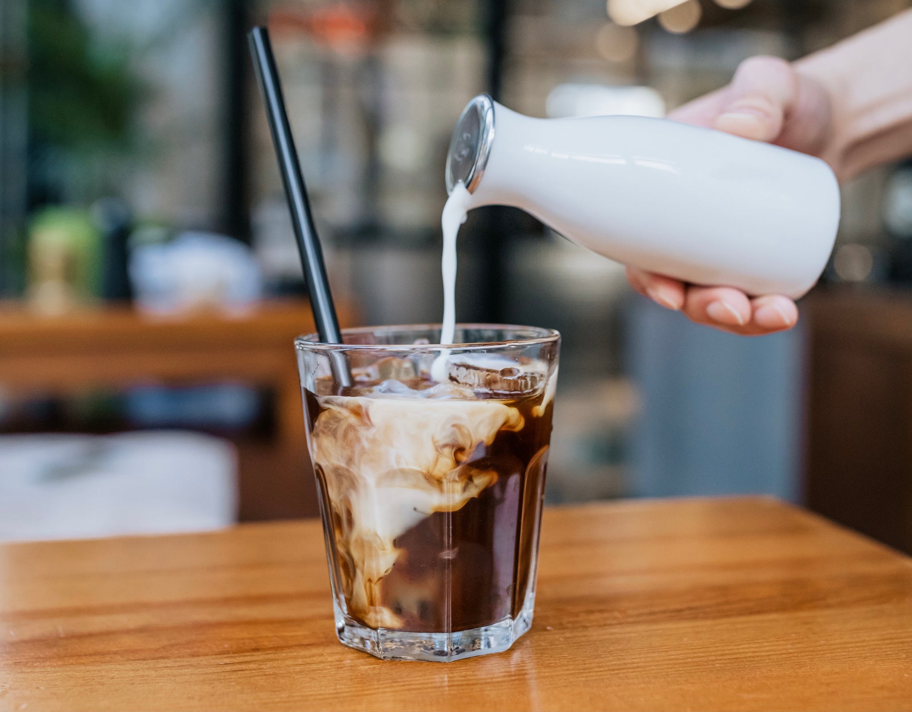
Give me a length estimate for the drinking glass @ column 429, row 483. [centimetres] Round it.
~10 cm
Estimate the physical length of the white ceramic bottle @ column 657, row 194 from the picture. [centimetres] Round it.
~14 cm
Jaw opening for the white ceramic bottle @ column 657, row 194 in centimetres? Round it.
~5 cm
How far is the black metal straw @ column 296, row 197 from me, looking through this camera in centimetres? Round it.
~46 cm
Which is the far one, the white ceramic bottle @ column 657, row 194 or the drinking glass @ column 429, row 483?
the white ceramic bottle
